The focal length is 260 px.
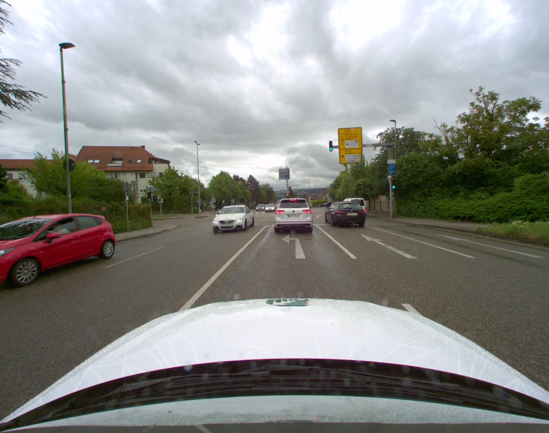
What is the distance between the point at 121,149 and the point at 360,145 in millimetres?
54387

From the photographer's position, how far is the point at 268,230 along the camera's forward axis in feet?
45.4

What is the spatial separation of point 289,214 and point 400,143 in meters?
19.2

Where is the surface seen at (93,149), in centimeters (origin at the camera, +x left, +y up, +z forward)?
(3787, 1389, 5558)

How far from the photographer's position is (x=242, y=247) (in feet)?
28.6

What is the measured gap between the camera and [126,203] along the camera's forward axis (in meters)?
16.6

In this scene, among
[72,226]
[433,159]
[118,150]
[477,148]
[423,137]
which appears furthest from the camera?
[118,150]

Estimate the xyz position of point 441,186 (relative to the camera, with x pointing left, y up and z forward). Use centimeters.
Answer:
(-1272, 224, 1939)

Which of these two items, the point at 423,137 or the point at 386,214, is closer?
the point at 423,137

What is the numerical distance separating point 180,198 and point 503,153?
45062 millimetres

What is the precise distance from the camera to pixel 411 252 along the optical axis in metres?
7.34

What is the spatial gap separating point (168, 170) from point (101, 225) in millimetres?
45540

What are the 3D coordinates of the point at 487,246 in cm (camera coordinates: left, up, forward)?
(-656, -91, 790)

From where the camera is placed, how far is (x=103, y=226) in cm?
822

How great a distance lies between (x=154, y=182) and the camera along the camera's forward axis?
1917 inches

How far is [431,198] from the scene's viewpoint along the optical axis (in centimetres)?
1910

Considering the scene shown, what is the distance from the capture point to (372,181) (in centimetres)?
3004

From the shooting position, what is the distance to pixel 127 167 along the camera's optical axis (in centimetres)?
5283

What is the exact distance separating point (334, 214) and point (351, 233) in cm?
296

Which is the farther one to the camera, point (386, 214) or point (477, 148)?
point (386, 214)

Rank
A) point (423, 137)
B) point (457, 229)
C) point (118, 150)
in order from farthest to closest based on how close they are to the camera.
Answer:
point (118, 150)
point (423, 137)
point (457, 229)

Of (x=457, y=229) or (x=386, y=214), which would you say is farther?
(x=386, y=214)

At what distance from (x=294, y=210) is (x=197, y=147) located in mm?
28939
